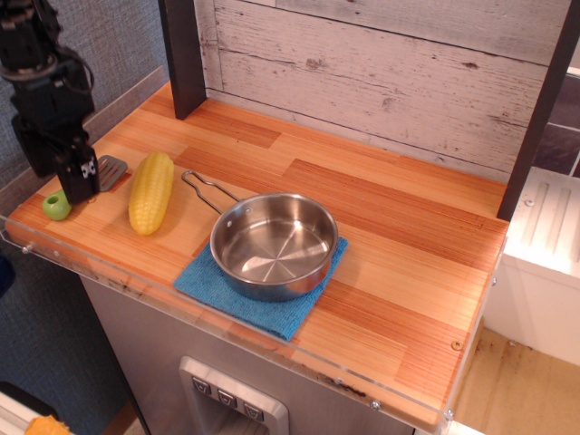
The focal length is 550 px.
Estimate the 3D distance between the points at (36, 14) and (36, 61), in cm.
3.3
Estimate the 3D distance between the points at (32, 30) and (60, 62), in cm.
3.2
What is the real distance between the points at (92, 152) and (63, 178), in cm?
2.9
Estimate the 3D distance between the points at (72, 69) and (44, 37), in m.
0.03
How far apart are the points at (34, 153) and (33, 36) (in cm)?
11.8
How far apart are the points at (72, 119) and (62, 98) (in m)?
0.02
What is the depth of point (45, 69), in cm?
38.8
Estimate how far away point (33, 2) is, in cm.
36.0
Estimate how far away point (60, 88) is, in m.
0.41
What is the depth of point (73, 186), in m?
0.43
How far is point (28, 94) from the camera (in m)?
0.39
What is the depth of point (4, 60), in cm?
38.1
